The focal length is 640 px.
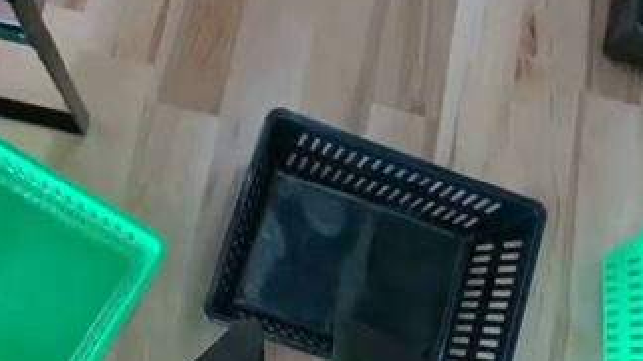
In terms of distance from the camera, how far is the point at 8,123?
34.8 centimetres

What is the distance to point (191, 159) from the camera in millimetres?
369

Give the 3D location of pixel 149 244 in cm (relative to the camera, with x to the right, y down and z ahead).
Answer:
(-8.2, 3.1, 29.9)

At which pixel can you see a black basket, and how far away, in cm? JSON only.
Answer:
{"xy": [376, 266], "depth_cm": 38.0}

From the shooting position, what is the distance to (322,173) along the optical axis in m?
0.37

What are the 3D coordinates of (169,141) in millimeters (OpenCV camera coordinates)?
(-88, -22, 368)

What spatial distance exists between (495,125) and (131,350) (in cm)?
25.9

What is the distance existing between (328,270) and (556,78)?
0.20m

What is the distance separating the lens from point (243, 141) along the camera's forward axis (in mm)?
379

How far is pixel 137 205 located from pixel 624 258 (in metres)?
0.28

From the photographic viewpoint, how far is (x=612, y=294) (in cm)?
39.5

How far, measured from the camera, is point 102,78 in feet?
1.21

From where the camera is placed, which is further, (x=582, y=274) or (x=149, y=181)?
(x=582, y=274)

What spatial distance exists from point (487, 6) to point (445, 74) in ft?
0.18

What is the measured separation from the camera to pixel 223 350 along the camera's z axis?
8.9 cm

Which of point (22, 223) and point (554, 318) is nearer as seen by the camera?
point (22, 223)

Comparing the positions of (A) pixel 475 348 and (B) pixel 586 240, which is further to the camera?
(B) pixel 586 240

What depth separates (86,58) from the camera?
0.37 metres
